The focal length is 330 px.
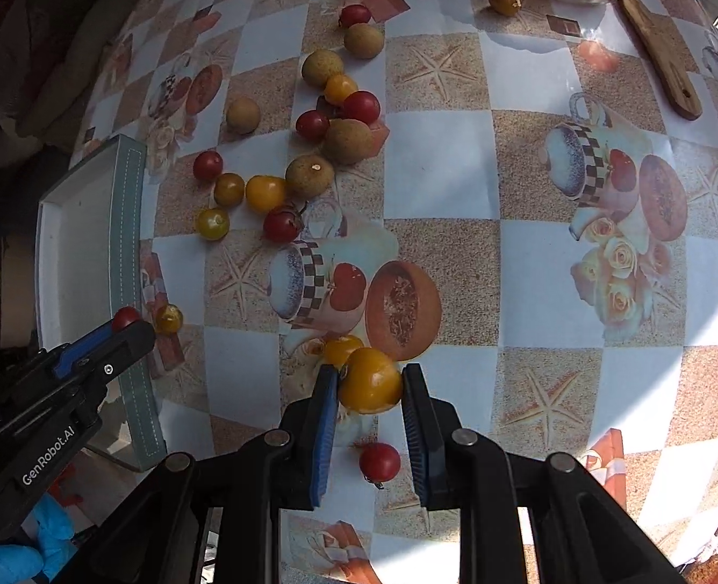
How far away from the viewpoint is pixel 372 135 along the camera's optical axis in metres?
0.179

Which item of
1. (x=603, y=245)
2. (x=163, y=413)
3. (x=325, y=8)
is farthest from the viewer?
(x=163, y=413)

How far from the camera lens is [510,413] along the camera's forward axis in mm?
157

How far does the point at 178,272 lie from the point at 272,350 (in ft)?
0.327

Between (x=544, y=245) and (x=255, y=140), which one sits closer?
(x=544, y=245)

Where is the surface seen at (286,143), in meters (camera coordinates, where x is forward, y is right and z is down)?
(0.196, -0.047, -0.096)

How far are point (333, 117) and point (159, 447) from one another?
0.960 feet

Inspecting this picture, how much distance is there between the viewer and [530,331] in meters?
0.155

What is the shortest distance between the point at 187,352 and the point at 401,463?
0.169 m

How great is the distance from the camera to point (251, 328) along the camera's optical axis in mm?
203

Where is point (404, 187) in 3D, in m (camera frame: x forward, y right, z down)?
(0.174, 0.025, -0.057)

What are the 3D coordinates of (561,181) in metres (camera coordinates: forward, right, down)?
(0.148, 0.109, -0.060)

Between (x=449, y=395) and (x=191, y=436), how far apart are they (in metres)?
0.201

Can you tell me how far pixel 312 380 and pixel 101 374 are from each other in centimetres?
12.0

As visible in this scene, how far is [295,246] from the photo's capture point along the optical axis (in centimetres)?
19.3

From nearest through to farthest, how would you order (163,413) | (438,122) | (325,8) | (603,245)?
(603,245), (438,122), (325,8), (163,413)

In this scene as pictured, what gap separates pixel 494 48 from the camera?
0.155m

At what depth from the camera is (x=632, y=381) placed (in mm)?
134

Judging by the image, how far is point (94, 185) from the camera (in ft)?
0.860

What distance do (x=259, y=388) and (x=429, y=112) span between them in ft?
0.655

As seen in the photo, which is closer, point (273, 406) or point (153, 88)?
point (273, 406)

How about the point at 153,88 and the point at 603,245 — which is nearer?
the point at 603,245

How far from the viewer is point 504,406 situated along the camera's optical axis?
0.158 m
